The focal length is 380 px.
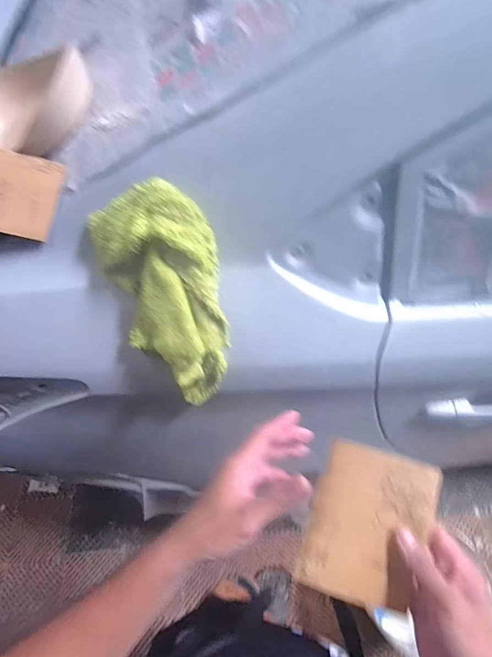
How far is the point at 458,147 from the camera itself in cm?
39.2

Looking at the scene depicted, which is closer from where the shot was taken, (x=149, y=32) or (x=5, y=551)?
(x=149, y=32)

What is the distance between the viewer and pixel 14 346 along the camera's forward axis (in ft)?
1.81

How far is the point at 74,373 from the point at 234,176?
0.35 metres

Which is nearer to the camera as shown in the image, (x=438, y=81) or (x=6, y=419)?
(x=438, y=81)

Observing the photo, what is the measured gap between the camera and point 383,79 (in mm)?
374

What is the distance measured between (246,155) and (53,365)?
0.39 m

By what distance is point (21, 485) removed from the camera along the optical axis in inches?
52.60

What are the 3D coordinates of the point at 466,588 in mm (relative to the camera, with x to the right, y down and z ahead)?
(191, 225, 329)

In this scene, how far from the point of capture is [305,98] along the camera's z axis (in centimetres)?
40.1

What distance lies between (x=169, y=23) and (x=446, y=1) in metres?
0.34

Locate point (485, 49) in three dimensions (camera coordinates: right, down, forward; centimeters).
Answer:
(22.0, -25.6, 34.8)

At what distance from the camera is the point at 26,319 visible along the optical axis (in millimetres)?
542

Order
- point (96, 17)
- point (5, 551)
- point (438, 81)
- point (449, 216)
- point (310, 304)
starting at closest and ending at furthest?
point (438, 81), point (449, 216), point (310, 304), point (96, 17), point (5, 551)

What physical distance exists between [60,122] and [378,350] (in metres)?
0.52

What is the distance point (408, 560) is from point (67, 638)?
296 millimetres

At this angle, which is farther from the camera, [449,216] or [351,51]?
[449,216]

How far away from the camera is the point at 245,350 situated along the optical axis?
54.5cm

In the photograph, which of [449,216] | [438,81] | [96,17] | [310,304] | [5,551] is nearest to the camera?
[438,81]

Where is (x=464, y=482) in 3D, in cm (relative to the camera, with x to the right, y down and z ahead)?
(72.5, 51.0, 125.6)

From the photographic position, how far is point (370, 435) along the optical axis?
0.62 m

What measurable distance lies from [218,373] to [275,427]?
0.15 meters

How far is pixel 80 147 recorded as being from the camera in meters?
0.51
